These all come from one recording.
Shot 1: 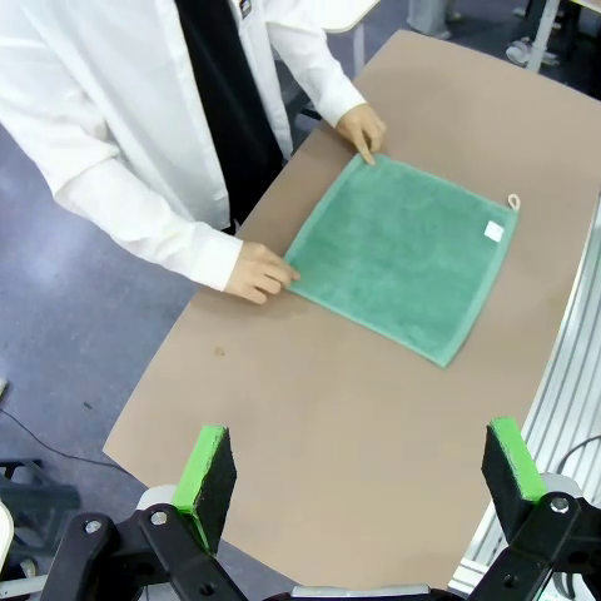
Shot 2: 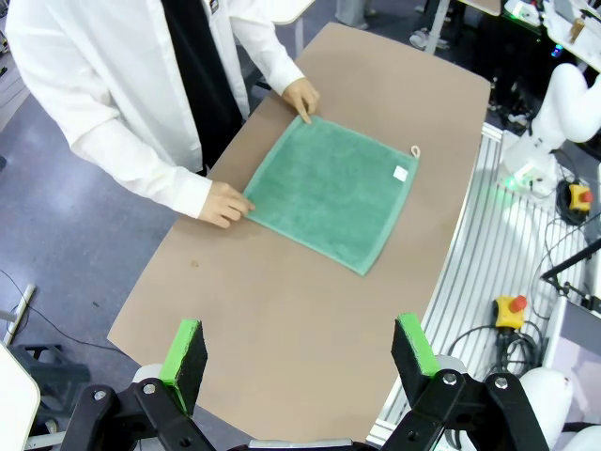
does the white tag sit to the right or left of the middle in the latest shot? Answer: right
